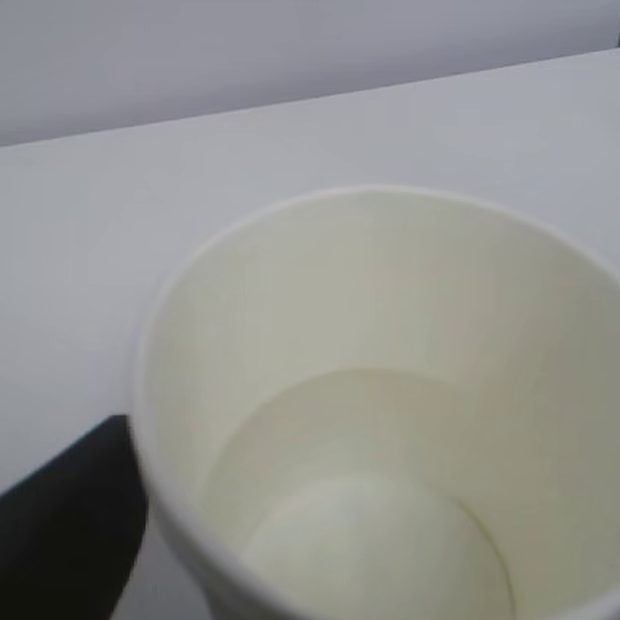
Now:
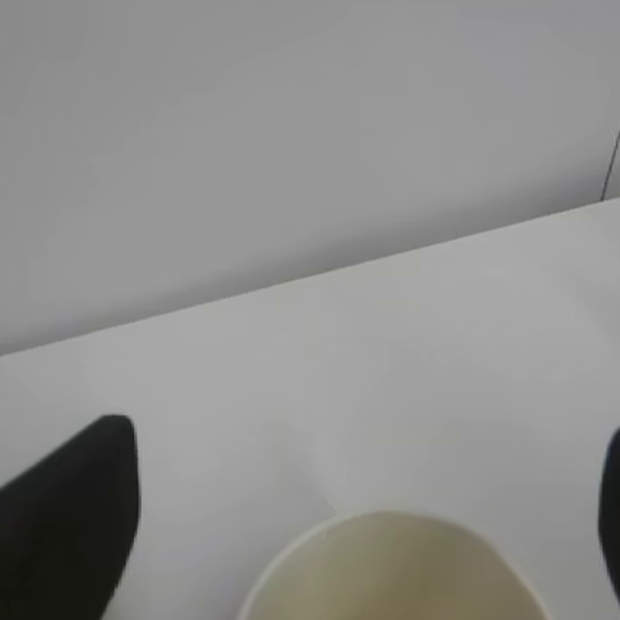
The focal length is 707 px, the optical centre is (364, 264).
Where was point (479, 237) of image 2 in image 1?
[482, 71]
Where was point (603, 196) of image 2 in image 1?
[619, 45]
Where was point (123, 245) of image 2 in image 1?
[56, 34]
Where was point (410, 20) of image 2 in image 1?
out of view
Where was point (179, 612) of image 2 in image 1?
[115, 412]
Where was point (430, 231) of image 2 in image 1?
[426, 66]
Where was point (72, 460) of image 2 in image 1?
on the gripper
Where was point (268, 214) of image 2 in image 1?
[236, 15]
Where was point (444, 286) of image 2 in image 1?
[444, 112]
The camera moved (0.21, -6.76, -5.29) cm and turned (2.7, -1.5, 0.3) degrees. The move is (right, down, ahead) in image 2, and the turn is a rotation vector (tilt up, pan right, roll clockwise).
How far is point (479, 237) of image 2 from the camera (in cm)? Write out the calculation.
Match in image 1: (482, 71)
Lens distortion: small
Without the rotation = (482, 71) rotated by (-2.7, 1.5, -0.3) degrees = (499, 105)
Shift in y = 105 - 237 = -132 px
Pixels from centre = 105 - 264 = -159 px
Depth = (focal length * move down - pixels from centre * move ahead) / shift = (707 * (-6.76) - (-159) * (-5.29)) / (-132) = (-4779.32 - 841.11) / (-132) = -5620.43 / (-132) = 42.6 cm
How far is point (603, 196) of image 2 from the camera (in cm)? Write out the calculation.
Match in image 1: (619, 45)
Lens distortion: small
Without the rotation = (619, 45) rotated by (-2.7, 1.5, -0.3) degrees = (635, 78)
Shift in y = 78 - 196 = -118 px
Pixels from centre = 78 - 264 = -186 px
Depth = (focal length * move down - pixels from centre * move ahead) / shift = (707 * (-6.76) - (-186) * (-5.29)) / (-118) = (-4779.32 - 983.94) / (-118) = -5763.26 / (-118) = 48.8 cm
